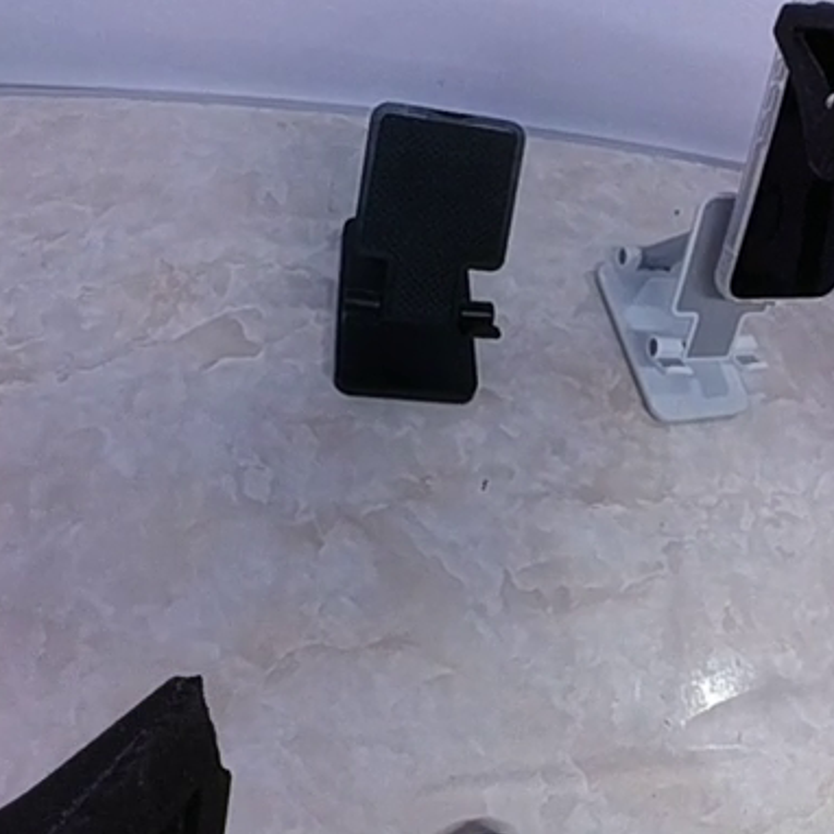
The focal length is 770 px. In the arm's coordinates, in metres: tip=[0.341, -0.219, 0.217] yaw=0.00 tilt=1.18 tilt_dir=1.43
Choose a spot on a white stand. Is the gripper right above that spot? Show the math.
White stand: pixel (688, 350)
Where the gripper would land: (365, 822)
Error right in the picture ~ 0.145 m
Error up in the picture ~ 0.234 m
Picture right, in the arm's axes = (cos(yaw), sin(yaw)) = (cos(0.00), sin(0.00)) = (1.000, 0.000)
Picture up, in the arm's axes = (-sin(yaw), cos(yaw)) = (0.000, 1.000)
Move = error right * picture right + error up * picture up = 0.145 * (1.000, 0.000) + 0.234 * (0.000, 1.000) = (0.145, 0.234) m
Goal = tip + move = (0.341, -0.219) + (0.145, 0.234) = (0.486, 0.015) m
Distance to move = sqrt(0.145**2 + 0.234**2) = 0.275 m
Lined up (within 0.02 m)? 0.275 >= 0.02, so no
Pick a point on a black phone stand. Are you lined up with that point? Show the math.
Black phone stand: pixel (439, 175)
Where the gripper would land: (365, 822)
Error right in the picture ~ -0.005 m (measured parallel to the ground, though from here the point appears right of the landing spot)
Error up in the picture ~ 0.243 m
Picture right, in the arm's axes = (cos(yaw), sin(yaw)) = (cos(0.00), sin(0.00)) = (1.000, 0.000)
Picture up, in the arm's axes = (-sin(yaw), cos(yaw)) = (0.000, 1.000)
Move = error right * picture right + error up * picture up = -0.005 * (1.000, 0.000) + 0.243 * (0.000, 1.000) = (-0.005, 0.243) m
Goal = tip + move = (0.341, -0.219) + (-0.005, 0.243) = (0.336, 0.024) m
Distance to move = sqrt((-0.005)**2 + 0.243**2) = 0.243 m
Lined up (within 0.02 m)? 0.243 >= 0.02, so no
